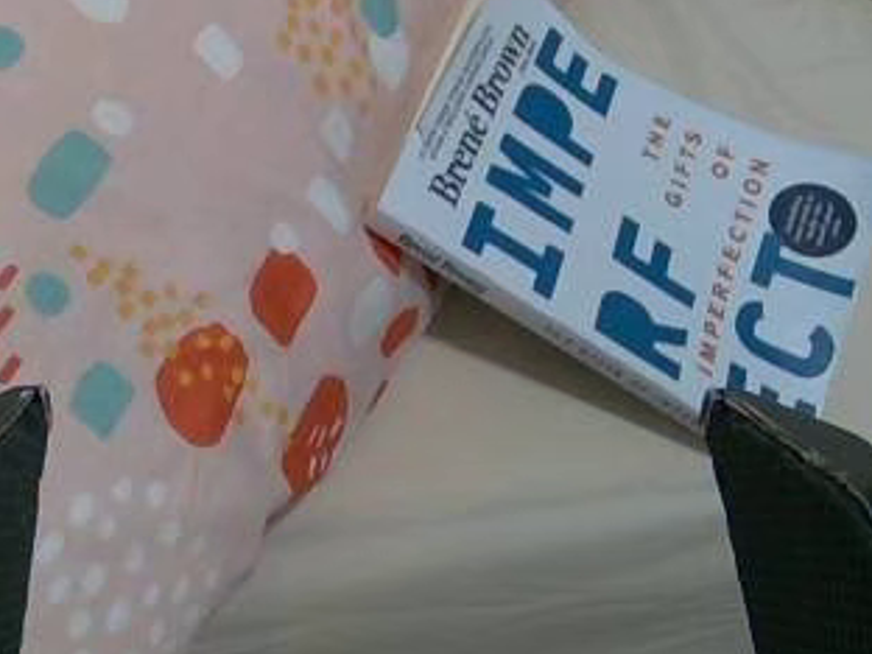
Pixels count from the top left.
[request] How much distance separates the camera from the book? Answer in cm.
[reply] 46.9
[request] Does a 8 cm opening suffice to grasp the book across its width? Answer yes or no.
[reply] no
